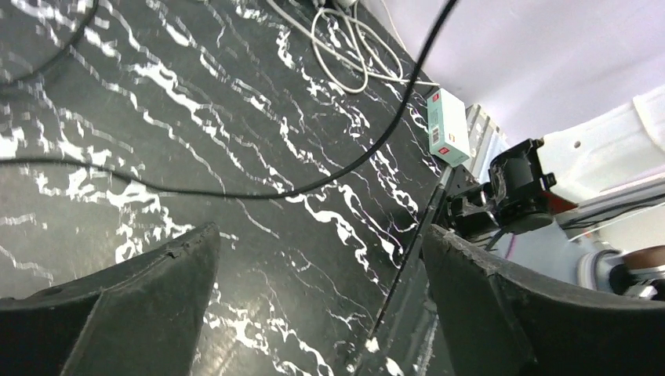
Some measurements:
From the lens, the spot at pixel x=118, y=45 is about 0.30 meters away.
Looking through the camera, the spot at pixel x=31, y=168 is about 0.23 meters away.
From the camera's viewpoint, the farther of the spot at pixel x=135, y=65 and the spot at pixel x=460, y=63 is the spot at pixel x=460, y=63.
